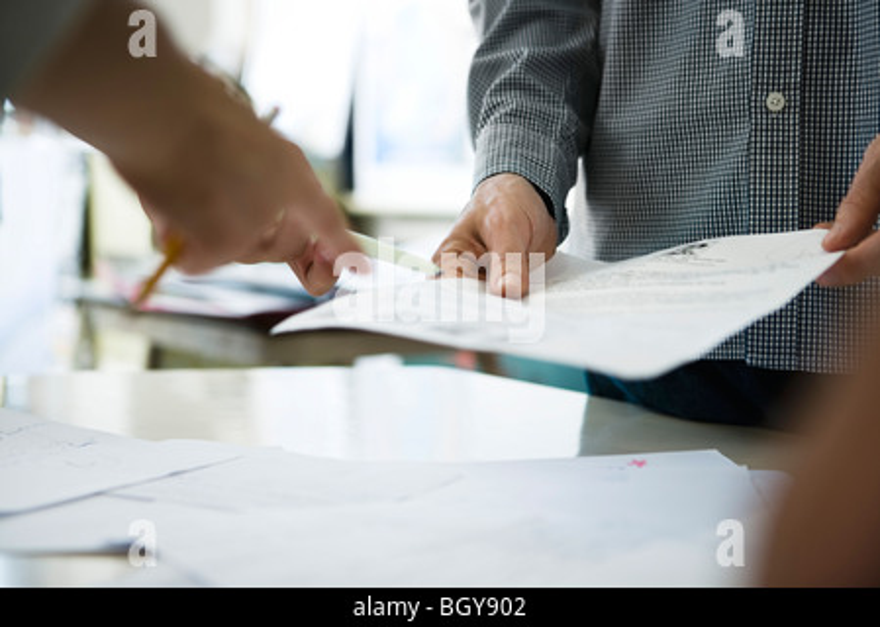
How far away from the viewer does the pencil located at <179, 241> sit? The camera is 730 millimeters from the pencil located at <179, 241>.
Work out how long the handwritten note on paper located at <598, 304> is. That's around 350 millimeters.
